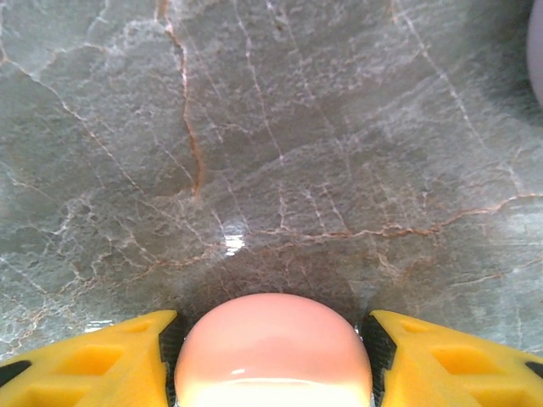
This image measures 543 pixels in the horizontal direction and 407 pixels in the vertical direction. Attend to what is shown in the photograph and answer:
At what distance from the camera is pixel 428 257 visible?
80 millimetres

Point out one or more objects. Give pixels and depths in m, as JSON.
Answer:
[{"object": "pink case", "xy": [273, 361], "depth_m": 0.069}]

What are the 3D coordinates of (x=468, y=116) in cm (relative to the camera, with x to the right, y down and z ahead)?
(3.8, -1.6, 6.4)

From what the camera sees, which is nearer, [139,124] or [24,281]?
[139,124]

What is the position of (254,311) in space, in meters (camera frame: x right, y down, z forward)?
(-0.005, 0.026, 0.076)

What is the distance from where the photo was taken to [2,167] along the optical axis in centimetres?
7.3

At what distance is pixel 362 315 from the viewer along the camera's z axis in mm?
89

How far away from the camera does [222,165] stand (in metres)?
0.071

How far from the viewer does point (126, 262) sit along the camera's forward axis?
0.084m

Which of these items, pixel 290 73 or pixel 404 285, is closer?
pixel 290 73

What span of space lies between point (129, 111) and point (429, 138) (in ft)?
0.199

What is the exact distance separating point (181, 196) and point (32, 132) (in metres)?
0.033

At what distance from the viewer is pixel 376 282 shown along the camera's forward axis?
0.084m

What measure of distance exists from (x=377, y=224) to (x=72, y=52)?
0.234ft

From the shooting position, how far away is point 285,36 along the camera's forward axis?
0.194 feet

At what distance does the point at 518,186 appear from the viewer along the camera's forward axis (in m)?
0.071

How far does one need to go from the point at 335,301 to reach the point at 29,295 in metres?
0.084
